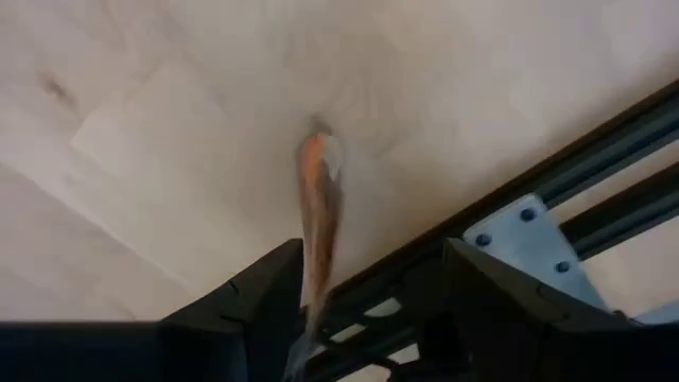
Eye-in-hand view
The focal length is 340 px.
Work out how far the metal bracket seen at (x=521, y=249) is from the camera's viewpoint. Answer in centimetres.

21.8 centimetres.

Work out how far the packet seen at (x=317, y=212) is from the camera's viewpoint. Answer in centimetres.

22.7 centimetres.

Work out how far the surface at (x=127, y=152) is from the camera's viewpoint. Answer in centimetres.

21.7 centimetres.

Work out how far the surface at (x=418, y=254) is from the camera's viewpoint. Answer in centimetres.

23.5 centimetres.

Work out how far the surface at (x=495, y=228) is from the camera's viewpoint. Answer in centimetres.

21.1 centimetres.

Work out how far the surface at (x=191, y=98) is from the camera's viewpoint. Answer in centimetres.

20.0 centimetres.

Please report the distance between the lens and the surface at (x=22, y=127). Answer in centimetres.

21.0 centimetres.

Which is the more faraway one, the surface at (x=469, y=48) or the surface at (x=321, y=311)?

The surface at (x=321, y=311).

